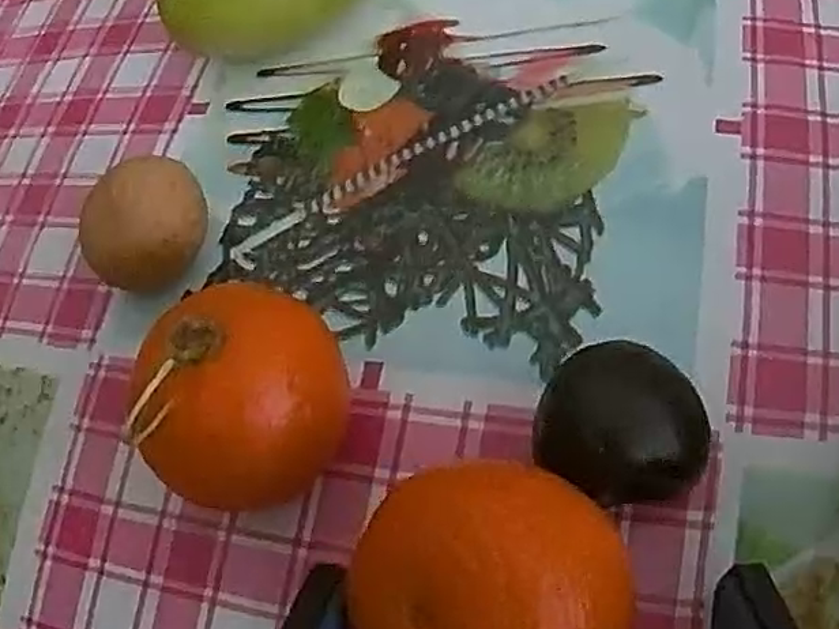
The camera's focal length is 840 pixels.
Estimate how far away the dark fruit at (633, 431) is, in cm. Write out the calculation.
Real span ≈ 2.7 cm
Edges: (551, 377), (701, 476)
Span in the image = √((701 - 551)² + (476 - 377)²) = 180 px
Depth = focal length × real span / span in the image = 840 × 2.7 / 180 = 12.6 cm
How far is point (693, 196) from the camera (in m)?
0.155
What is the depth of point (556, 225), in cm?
15.6
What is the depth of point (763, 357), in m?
0.142
